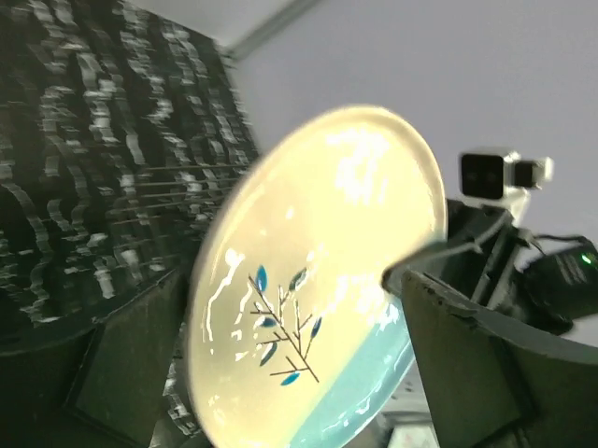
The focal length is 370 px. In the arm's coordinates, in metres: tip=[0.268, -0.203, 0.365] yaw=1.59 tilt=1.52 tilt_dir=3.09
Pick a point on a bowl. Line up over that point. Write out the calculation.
Bowl: at (300, 352)
Going straight down, the gripper lands at: (249, 290)
Gap right in the picture ≈ 0.057 m
Gap up in the picture ≈ -0.012 m
Picture right, in the arm's axes = (cos(yaw), sin(yaw)) = (cos(1.59), sin(1.59)) = (-0.019, 1.000)
Picture up, in the arm's axes = (-sin(yaw), cos(yaw)) = (-1.000, -0.019)
Move = gap right × picture right + gap up × picture up = 0.057 × (-0.019, 1.000) + (-0.012) × (-1.000, -0.019) = (0.011, 0.057) m
Goal = tip + move = (0.268, -0.203) + (0.011, 0.057) = (0.279, -0.146) m
Length of the move = √(0.011² + 0.057²) = 0.058 m
Lined up before moving (within 0.02 m)? 0.058 ≥ 0.02, so no
